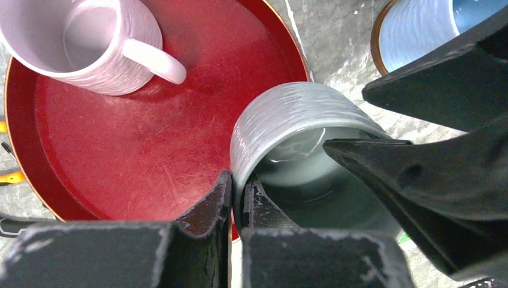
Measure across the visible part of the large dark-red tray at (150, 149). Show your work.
Actual size ~ 29.9 cm
Edges: (23, 169), (296, 47)
Apparent size = sqrt((296 - 23)**2 + (169 - 47)**2) = 299 px
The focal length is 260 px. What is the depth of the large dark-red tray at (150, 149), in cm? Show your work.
Depth = focal length * actual size / apparent size = 260 * 29.9 / 299 = 26.0 cm
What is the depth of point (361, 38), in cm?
28.6
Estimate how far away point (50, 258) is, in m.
0.031
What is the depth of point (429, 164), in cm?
7.1
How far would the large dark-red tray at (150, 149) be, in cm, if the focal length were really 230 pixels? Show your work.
Depth = focal length * actual size / apparent size = 230 * 29.9 / 299 = 23.0 cm
